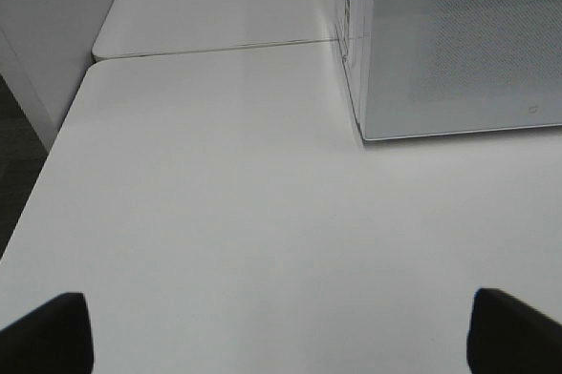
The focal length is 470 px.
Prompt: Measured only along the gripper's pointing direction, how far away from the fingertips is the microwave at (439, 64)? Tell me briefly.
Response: 0.358 meters from the fingertips.

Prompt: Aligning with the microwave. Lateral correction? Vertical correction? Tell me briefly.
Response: Adjust 0.153 meters to the right and 0.035 meters up.

